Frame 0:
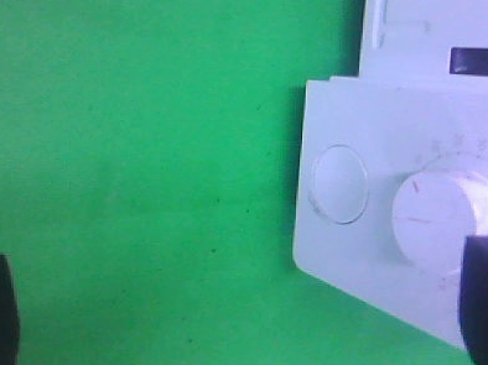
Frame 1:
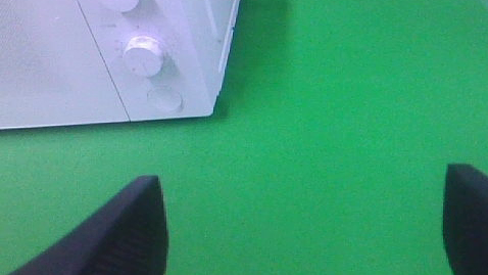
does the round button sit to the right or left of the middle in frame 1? left
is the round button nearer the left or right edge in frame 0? right
